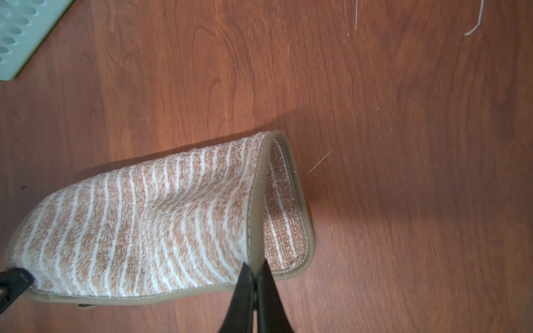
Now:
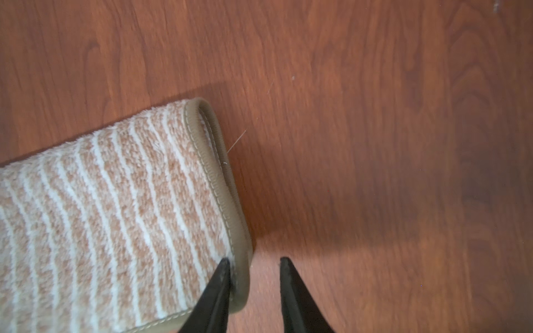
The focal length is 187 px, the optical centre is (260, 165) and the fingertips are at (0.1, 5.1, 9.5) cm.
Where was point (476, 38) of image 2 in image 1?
out of view
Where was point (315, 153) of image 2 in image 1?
[395, 173]
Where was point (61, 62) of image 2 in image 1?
[193, 92]
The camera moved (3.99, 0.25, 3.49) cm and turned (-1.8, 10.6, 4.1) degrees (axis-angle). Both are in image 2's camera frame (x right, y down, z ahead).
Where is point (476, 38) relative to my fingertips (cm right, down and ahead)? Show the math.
Same point in image 1: out of view, so can't triangulate
Depth by eye ≈ 12.0 cm
Right of the camera ≈ 14.0 cm
Down from the camera ≈ -7.6 cm
From the fingertips = (right, down, depth) - fingertips = (14.0, -7.6, 12.0) - (0.1, 5.1, 9.5) = (13.9, -12.7, 2.5) cm
Is that point where the fingertips would close? no
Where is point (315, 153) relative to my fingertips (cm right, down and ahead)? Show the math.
Same point in image 1: (395, 173)
Lens distortion: small
Corrected for the turn = (395, 173) rotated by (1.8, -10.6, -4.1) degrees = (348, 159)
Disparity in x = 348 - 315 = 33 px
Pixels from centre = 348 - 260 = 88 px
Depth = (focal length · move right - pixels from centre · move ahead) / disparity = (187 · 3.99 - 88 · 3.49) / 33 = (746.13 - 307.12) / 33 = 439.01 / 33 = 13.3 cm
Right of the camera = (x - centre x) · depth / focal length = (315 - 260) · 13.3 / 187 = 3.9 cm
Down from the camera = (y - centre y) · depth / focal length = (153 - 165) · 13.3 / 187 = -0.9 cm
From the fingertips = (right, down, depth) - fingertips = (3.9, -0.9, 13.3) - (0.1, 5.1, 9.5) = (3.8, -6.0, 3.8) cm
Is that point where the fingertips would close? no
